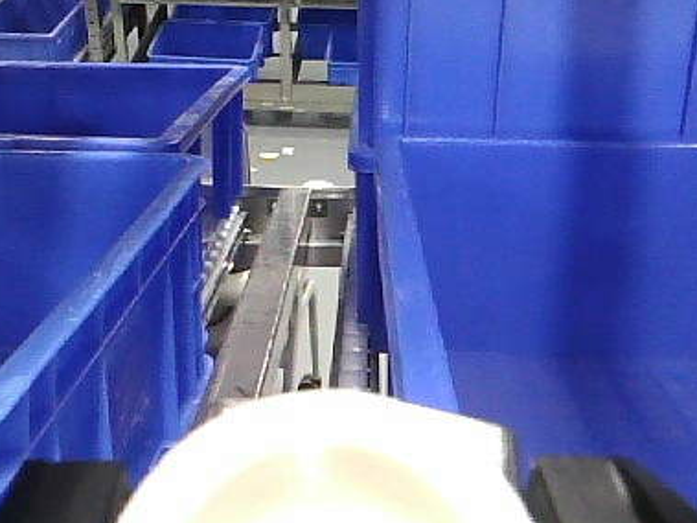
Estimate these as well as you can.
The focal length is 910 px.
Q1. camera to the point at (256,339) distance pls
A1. The camera is 70.4cm from the point at (256,339).

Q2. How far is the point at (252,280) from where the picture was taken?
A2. 80.7cm.

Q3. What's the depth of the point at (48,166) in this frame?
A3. About 63.6cm from the camera.

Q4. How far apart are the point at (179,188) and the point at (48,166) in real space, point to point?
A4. Looks like 15.8cm.

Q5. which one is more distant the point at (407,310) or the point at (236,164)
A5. I think the point at (236,164).

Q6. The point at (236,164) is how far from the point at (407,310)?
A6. It's about 66.5cm.

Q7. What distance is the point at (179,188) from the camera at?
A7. I'd say 52.7cm.

